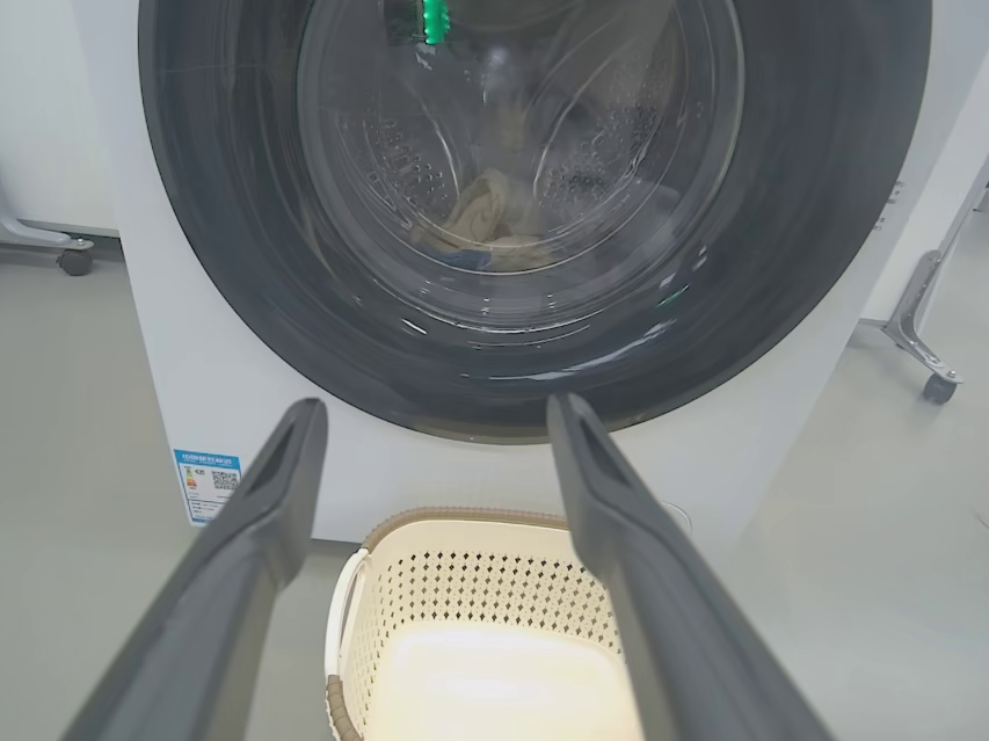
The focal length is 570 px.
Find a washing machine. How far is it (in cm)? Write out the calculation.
Location: (506, 133)
Endpoints: (122, 232), (893, 232)
Size in pixels = 893 - 122 = 771 px
Actual size ≈ 53.0 cm
Distance = focal length * actual size / size in pixels = 570 * 53.0 / 771 = 39.2 cm
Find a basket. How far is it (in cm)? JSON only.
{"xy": [470, 640], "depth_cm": 51.2}
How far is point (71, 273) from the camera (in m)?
0.999
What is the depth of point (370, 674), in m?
0.454
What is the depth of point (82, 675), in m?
0.463
